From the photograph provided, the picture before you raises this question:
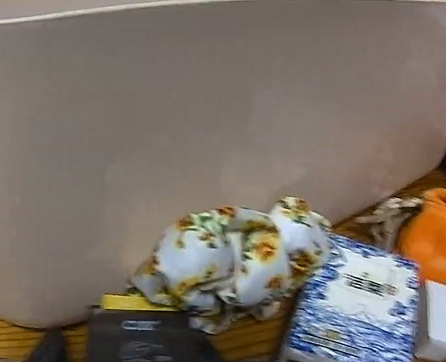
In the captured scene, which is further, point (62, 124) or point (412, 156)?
point (412, 156)

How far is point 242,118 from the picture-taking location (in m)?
0.142

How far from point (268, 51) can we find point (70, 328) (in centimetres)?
11.4

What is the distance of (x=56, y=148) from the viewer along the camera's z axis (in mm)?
111

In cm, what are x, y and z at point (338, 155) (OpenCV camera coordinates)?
(4.5, -1.1, 18.7)

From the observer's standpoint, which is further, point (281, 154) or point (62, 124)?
point (281, 154)

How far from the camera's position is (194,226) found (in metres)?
0.129

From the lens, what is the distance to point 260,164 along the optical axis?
161mm

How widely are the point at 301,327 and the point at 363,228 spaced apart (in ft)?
0.305

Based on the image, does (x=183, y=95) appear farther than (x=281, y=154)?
No

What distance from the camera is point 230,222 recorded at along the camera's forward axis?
0.441 feet

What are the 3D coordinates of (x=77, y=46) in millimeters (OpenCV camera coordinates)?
(-29, -29, 96)

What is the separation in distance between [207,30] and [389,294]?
0.395ft

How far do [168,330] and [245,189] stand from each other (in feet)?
0.181

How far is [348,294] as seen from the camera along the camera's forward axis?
172mm

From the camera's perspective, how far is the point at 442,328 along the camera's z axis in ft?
0.559

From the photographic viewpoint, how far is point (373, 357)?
0.151 metres
